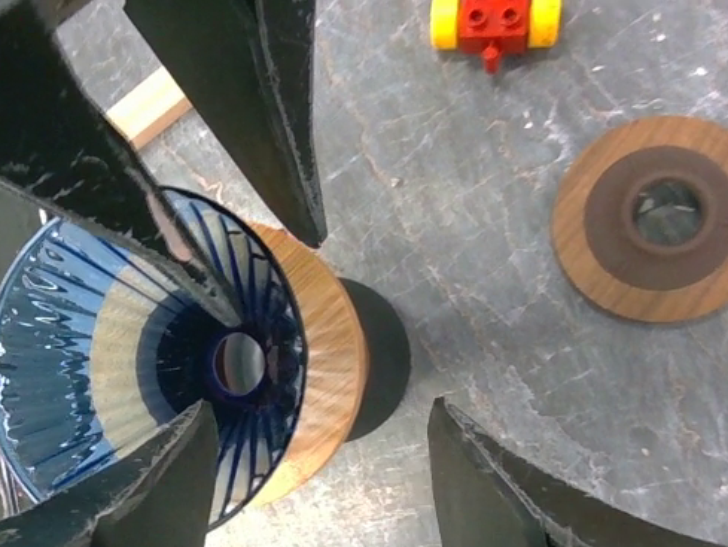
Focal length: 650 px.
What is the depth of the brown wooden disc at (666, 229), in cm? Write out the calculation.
True span: about 9.8 cm
Edge pixels: (666, 117), (666, 321)
Apparent span = 321 - 117 = 204 px
Distance = focal length * true span / apparent span = 650 * 9.8 / 204 = 31.2 cm
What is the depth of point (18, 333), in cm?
18.8
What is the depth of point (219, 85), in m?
0.140
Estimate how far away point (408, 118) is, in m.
0.351
